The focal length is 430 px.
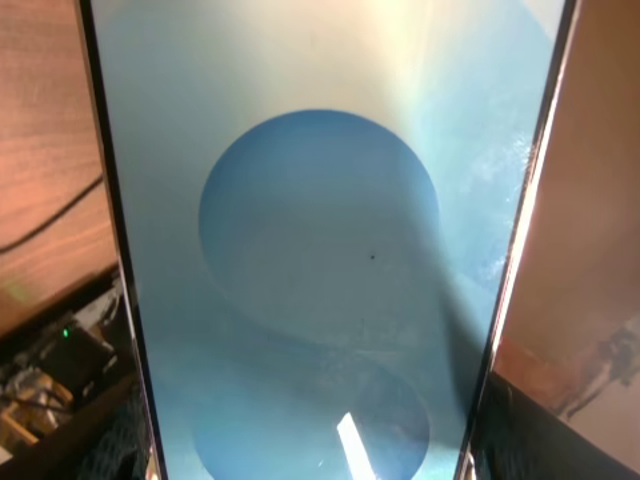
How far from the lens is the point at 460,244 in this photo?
79 mm

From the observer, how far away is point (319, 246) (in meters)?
0.079

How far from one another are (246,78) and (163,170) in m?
0.021

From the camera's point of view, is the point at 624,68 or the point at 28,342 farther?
the point at 624,68

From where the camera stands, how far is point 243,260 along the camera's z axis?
0.263 feet

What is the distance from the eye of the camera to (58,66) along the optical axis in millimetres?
270

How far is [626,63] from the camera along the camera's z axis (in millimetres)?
697

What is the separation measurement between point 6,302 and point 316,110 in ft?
1.479

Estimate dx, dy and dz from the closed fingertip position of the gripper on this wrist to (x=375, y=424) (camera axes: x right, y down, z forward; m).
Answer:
(0.015, 0.007, 0.001)

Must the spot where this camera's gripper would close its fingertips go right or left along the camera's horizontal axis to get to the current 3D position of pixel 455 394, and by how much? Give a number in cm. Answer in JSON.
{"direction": "right", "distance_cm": 3.2}

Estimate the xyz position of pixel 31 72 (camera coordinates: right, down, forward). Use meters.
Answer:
(-0.175, -0.101, 0.256)

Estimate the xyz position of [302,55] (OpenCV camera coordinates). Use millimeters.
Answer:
(-3, -29, 68)

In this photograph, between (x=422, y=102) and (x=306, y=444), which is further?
(x=306, y=444)

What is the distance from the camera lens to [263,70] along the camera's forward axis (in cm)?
6.8

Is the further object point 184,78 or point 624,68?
point 624,68

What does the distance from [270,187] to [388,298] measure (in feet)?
0.101

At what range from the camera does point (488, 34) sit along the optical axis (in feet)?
0.216

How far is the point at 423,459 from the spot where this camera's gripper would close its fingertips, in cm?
3.1

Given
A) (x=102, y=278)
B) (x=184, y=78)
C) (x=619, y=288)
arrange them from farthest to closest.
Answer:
(x=619, y=288), (x=102, y=278), (x=184, y=78)

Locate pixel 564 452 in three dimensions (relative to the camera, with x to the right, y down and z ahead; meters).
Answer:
(0.035, 0.030, 0.062)

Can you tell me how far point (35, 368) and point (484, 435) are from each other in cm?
51.8

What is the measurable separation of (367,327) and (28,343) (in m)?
0.500

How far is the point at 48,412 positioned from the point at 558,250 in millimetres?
869

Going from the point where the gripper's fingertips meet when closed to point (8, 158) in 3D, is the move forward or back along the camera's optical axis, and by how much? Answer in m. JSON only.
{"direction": "forward", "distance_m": 0.190}

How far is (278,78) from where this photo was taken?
2.71 inches

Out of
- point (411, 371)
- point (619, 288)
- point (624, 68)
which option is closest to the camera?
point (411, 371)

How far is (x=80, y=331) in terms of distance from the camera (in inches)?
19.96
